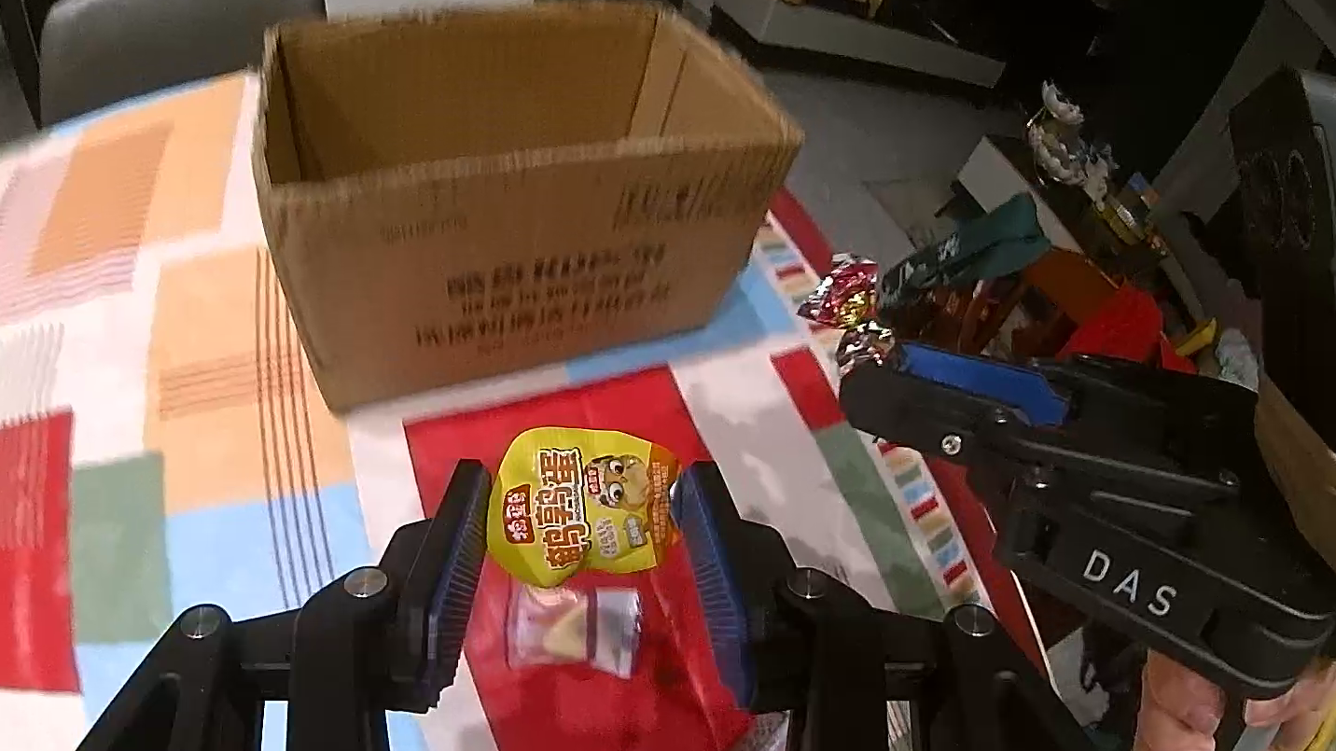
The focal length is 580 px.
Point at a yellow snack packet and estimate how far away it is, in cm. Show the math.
Pixel: (579, 498)
Opposite edges: (579, 568), (587, 429)
Apparent span = √((587 - 579)² + (568 - 429)²) = 139 px
Real span ≈ 3.0 cm
Distance from the camera = focal length · real span / apparent span = 580 · 3.0 / 139 = 12.5 cm
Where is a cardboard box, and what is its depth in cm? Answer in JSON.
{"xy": [486, 191], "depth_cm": 20.1}
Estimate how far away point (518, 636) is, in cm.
23.7
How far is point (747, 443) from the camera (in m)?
0.325
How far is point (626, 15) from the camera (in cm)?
31.1
